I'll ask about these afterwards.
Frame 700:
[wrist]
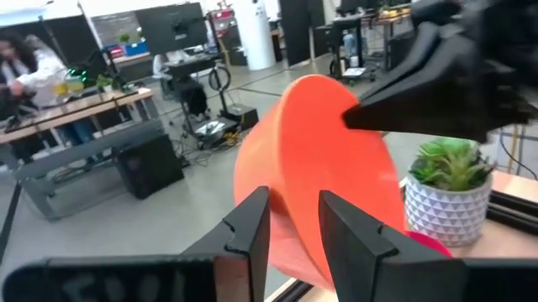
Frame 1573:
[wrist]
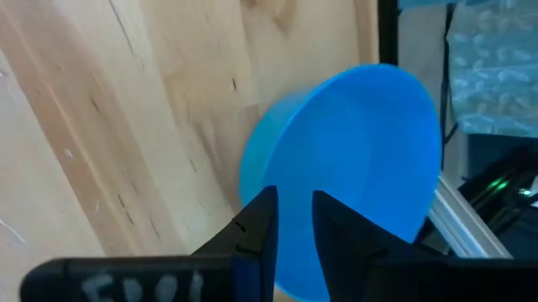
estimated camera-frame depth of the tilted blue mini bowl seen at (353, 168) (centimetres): 17.9
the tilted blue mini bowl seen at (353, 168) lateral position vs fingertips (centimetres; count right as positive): 4.3
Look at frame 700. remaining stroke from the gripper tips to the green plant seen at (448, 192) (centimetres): 29.6
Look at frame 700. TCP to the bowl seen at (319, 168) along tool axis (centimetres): 7.8
